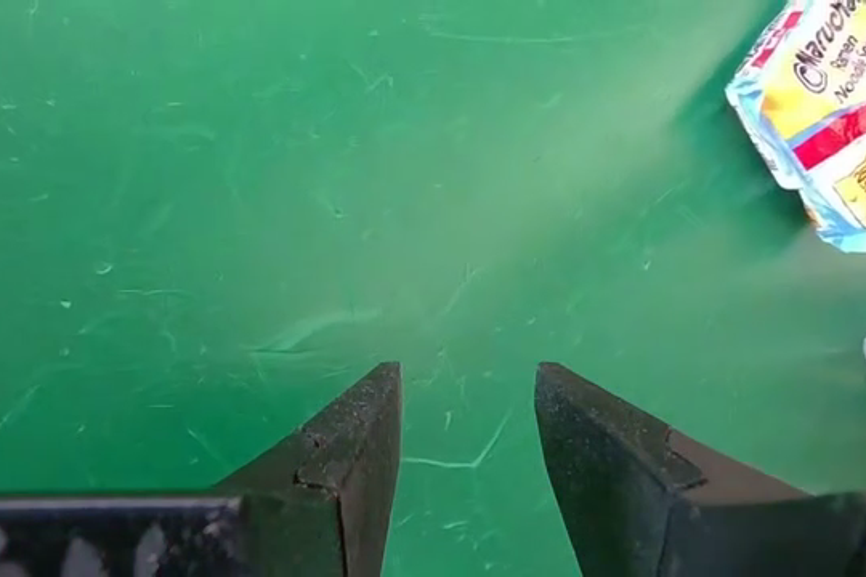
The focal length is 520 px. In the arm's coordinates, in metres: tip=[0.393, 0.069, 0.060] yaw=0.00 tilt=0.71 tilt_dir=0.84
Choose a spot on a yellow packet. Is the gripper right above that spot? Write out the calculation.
Yellow packet: pixel (834, 119)
Going straight down, the gripper lands at: (361, 381)
Gap right in the image ≈ 0.233 m
Gap up in the image ≈ 0.127 m
Image right, in the arm's axes = (cos(yaw), sin(yaw)) = (cos(0.00), sin(0.00)) = (1.000, 0.000)
Image up, in the arm's axes = (-sin(yaw), cos(yaw)) = (0.000, 1.000)
Move = gap right * image right + gap up * image up = 0.233 * (1.000, 0.000) + 0.127 * (0.000, 1.000) = (0.233, 0.127) m
Target = tip + move = (0.393, 0.069) + (0.233, 0.127) = (0.626, 0.196) m
Length of the move = sqrt(0.233^2 + 0.127^2) = 0.265 m
Lined up (within 0.02 m)? 0.265 >= 0.02, so no
